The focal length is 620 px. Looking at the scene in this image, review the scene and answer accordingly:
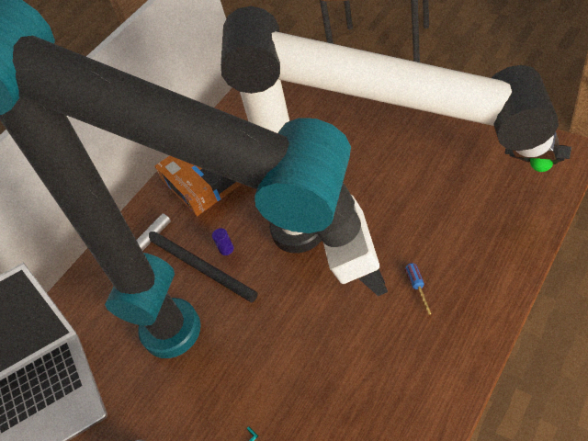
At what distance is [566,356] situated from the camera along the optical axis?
1.956 metres

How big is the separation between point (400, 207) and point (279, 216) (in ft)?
2.187

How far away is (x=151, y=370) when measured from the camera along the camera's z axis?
1.216 metres

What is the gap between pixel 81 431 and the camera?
1158 mm

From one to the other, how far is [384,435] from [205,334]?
1.320 ft

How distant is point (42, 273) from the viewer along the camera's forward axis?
1.522 m

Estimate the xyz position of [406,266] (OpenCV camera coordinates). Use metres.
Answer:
(0.222, 0.092, 1.226)

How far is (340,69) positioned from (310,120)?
0.832ft

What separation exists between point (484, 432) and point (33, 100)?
5.399ft

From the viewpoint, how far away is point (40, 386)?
4.029 ft

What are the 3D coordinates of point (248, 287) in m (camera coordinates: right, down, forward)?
(-0.092, 0.136, 1.267)

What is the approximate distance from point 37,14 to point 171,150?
0.701ft

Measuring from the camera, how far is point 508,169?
134.6cm

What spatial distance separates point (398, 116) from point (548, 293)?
0.982 metres

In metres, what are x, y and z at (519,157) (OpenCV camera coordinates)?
(0.424, -0.118, 1.165)

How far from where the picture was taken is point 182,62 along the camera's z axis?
1676mm

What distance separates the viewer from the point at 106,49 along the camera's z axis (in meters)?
1.448

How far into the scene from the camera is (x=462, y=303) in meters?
1.177
